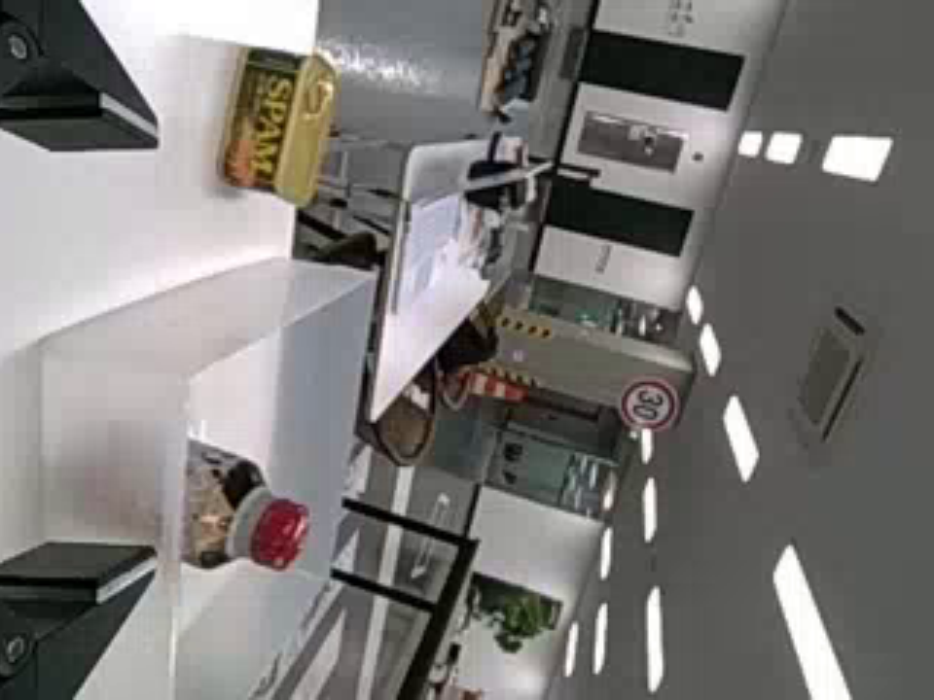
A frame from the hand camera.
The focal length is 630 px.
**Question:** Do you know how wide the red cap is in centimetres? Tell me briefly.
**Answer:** 2.9 cm, roughly.

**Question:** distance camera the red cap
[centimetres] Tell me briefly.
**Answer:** It's roughly 34.5 cm from the lens.

